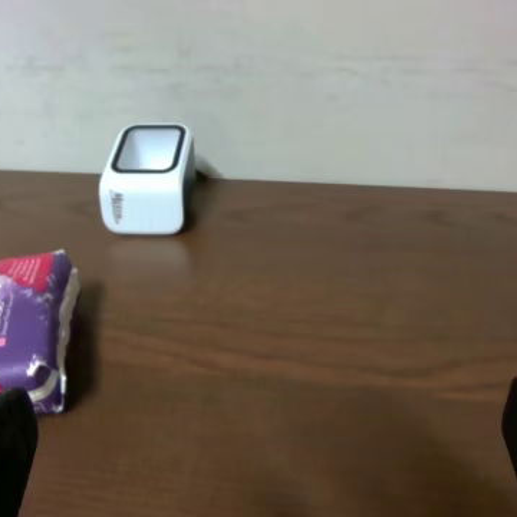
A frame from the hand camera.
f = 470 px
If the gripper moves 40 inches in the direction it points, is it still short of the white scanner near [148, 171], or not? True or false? false
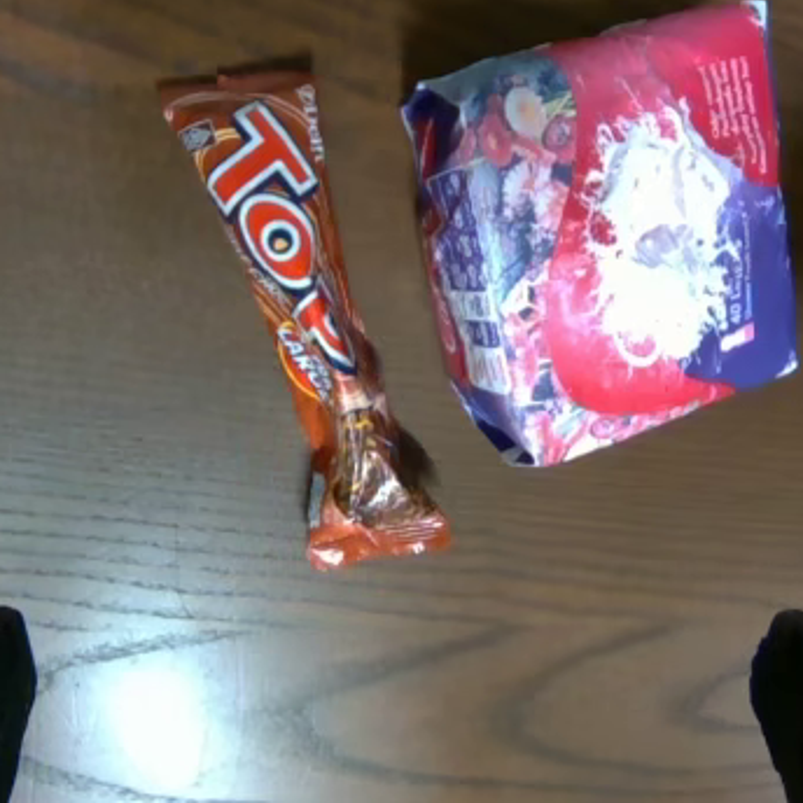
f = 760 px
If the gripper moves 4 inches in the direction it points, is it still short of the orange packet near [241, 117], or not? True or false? true
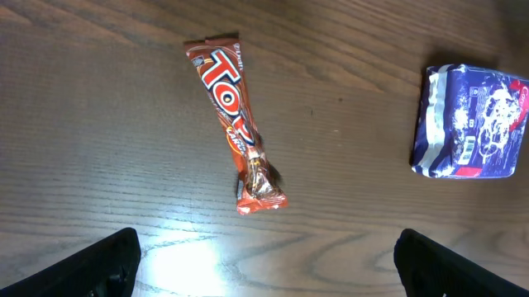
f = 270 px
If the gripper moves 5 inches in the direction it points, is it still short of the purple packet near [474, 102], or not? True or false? true
